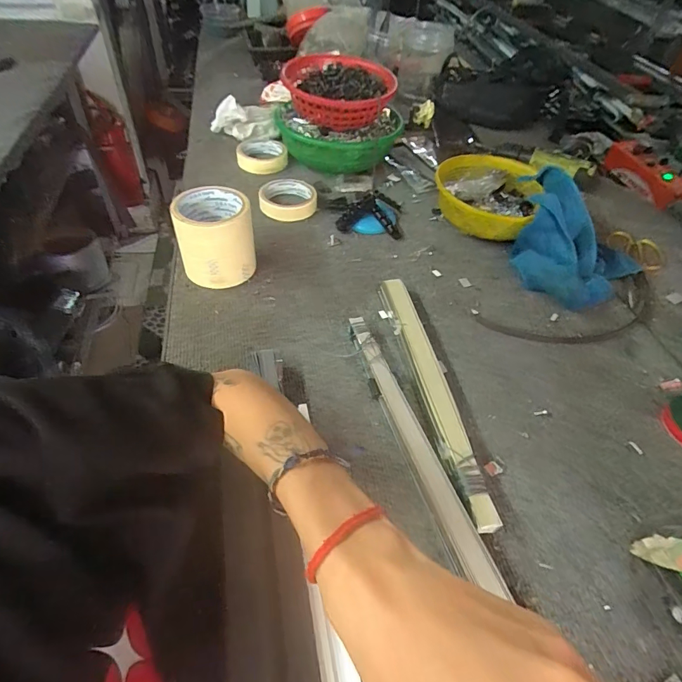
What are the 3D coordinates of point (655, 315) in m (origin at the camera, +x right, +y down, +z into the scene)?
(0.438, -0.035, 0.585)

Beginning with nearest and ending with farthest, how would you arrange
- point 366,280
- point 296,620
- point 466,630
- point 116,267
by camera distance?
point 466,630 < point 296,620 < point 366,280 < point 116,267

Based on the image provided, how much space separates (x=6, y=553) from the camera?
0.648 ft

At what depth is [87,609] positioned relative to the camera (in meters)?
0.21

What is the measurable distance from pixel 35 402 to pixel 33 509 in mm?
54

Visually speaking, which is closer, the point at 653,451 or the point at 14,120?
the point at 653,451

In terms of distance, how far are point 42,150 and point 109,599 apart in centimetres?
135.3

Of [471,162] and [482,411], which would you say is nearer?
[482,411]

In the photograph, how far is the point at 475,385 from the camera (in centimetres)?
47.8

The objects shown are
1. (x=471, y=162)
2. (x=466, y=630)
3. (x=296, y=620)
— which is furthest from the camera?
(x=471, y=162)

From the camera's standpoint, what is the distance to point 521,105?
1033mm

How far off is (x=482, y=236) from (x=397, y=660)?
60.6 centimetres

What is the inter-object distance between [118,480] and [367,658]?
181mm

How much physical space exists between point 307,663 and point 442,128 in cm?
111.7

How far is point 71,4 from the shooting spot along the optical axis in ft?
3.72

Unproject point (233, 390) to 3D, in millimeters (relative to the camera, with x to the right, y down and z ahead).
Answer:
(-79, 36, 309)

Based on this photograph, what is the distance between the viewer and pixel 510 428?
0.44m

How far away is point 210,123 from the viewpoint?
80.6cm

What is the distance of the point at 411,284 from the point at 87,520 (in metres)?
0.47

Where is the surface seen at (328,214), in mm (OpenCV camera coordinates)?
(-20, -202, 670)

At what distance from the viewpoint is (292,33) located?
0.99 meters

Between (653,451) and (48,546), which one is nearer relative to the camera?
(48,546)

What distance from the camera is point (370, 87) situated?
73.9 centimetres
